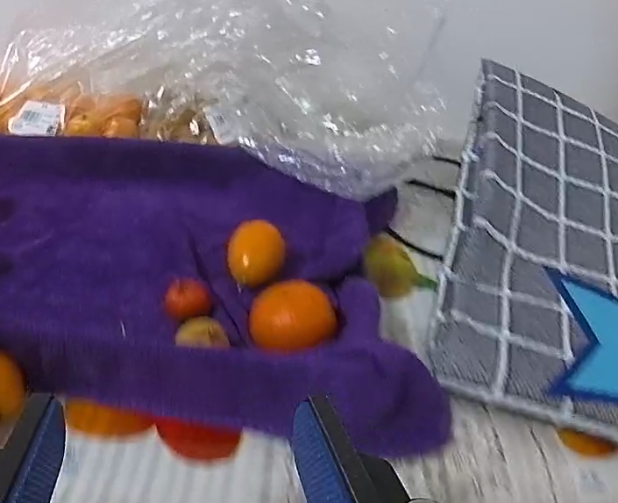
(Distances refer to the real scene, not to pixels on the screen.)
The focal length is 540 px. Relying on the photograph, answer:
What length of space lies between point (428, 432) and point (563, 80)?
1.578 feet

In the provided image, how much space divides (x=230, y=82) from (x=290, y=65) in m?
0.05

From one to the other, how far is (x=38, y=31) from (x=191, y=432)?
0.43m

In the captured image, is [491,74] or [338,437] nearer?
[338,437]

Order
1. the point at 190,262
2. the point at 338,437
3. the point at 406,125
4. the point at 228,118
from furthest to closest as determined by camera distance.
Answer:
the point at 228,118 > the point at 406,125 > the point at 190,262 > the point at 338,437

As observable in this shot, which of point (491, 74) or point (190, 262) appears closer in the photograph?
point (190, 262)

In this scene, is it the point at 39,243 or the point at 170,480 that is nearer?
the point at 170,480

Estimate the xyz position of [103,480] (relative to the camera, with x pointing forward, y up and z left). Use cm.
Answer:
(19.5, -9.4, 8.0)

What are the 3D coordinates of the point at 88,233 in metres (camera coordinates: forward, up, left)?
(0.330, 0.012, 0.142)

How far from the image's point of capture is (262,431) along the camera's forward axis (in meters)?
0.23

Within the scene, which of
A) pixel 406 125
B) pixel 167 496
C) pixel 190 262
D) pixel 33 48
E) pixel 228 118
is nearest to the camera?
pixel 167 496

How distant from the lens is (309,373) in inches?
8.56

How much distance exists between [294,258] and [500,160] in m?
0.17

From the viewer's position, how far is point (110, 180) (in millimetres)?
379

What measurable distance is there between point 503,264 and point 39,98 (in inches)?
16.46

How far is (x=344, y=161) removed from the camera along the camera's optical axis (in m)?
0.37

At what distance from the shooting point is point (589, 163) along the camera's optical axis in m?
0.39

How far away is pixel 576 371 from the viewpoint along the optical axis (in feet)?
0.83

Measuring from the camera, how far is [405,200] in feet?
1.37

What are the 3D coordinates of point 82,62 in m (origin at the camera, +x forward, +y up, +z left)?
(0.451, 0.180, 0.203)

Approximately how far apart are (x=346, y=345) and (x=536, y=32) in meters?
0.47

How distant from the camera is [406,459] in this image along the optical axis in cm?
22.6

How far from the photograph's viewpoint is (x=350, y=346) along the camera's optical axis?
22.8 centimetres
